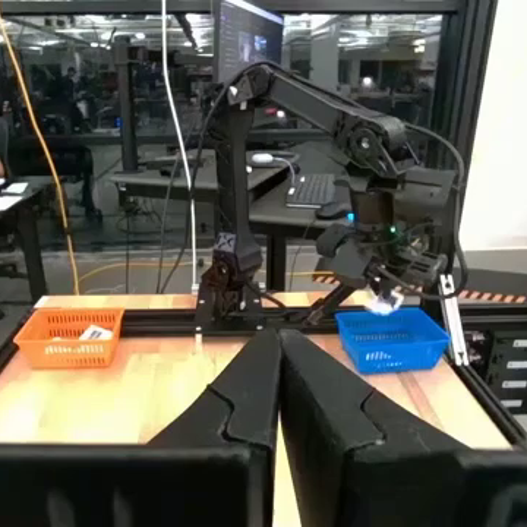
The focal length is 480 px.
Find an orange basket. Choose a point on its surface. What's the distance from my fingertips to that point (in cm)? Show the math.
Where the fingertips would meet: at (279, 351), depth: about 11.0 cm
Orange basket: at (47, 341), depth: about 73.0 cm
Forward = object depth - fingertip depth = 73.0 - 11.0 = 62.0 cm
Right of the fingertips: about -30.0 cm
Down from the fingertips: about 9.4 cm
Total distance = sqrt(forward^2 + right^2 + down^2) = sqrt(62.0^2 + (-30.0)^2 + 9.4^2) = 69.5 cm
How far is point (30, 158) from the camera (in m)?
3.031
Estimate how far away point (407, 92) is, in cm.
333.6
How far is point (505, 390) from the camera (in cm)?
86.3
